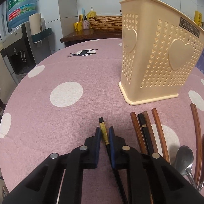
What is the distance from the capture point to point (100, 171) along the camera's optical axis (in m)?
0.094

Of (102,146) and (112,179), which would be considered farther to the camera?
(102,146)

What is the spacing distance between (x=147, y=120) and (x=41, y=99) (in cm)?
20.0

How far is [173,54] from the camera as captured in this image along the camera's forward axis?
8.4cm

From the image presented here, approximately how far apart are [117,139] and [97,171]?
0.052 metres

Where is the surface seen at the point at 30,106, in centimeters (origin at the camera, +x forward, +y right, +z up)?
(16.2, -15.2, -0.9)

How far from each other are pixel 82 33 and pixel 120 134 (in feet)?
2.608

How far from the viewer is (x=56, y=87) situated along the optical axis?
193 millimetres

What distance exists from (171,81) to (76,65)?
231 millimetres

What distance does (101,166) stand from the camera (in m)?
0.098

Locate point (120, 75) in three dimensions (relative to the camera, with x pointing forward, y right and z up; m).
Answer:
(0.207, 0.041, 0.059)

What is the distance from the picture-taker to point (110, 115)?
14.4cm

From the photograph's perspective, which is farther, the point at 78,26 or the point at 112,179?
the point at 78,26

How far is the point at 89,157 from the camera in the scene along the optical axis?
0.066 meters

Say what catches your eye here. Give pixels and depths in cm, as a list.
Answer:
- tabletop [67,75]: 21.9 cm
- black chopstick [103,128]: 12.5 cm

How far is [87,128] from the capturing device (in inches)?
5.19

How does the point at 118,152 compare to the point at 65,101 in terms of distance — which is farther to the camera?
the point at 65,101

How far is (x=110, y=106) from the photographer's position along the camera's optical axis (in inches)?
6.10
